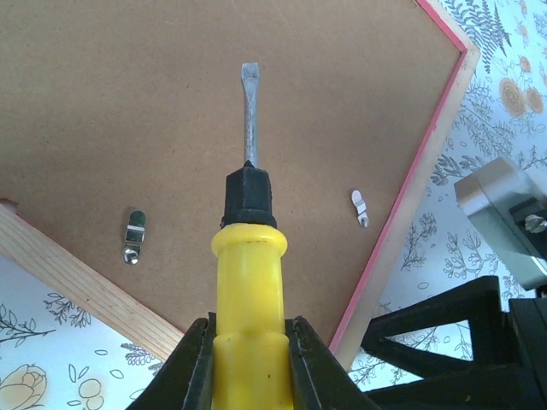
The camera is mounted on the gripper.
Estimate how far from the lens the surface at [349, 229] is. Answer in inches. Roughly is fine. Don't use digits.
nine inches
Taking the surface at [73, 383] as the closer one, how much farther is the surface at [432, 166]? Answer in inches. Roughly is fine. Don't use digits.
five inches
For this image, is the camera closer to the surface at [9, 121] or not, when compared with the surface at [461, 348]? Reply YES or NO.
YES
